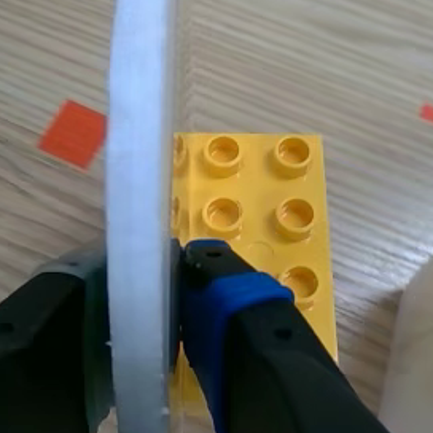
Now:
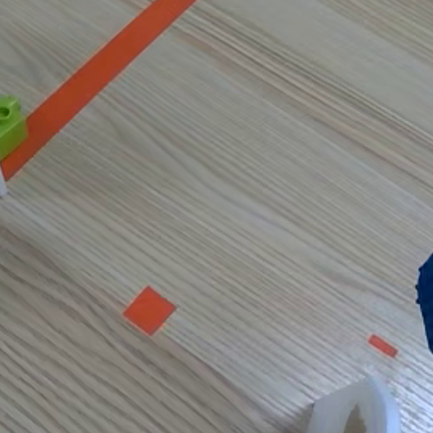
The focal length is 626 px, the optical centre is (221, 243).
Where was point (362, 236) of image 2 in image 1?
out of view
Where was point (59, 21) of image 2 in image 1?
out of view
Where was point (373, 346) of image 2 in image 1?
[428, 120]
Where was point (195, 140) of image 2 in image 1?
out of view
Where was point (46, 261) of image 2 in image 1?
out of view
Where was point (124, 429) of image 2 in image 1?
hidden
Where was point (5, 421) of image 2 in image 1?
out of view
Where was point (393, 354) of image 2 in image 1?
out of view
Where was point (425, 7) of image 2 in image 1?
out of view
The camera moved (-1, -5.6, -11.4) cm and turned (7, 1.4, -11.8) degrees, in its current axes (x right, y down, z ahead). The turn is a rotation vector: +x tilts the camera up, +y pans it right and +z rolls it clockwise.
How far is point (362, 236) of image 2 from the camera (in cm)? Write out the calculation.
Same point in image 1: out of view, so can't triangulate
Depth: about 35.9 cm
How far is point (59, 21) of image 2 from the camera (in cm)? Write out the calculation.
Same point in image 1: out of view, so can't triangulate
Depth: about 39.1 cm
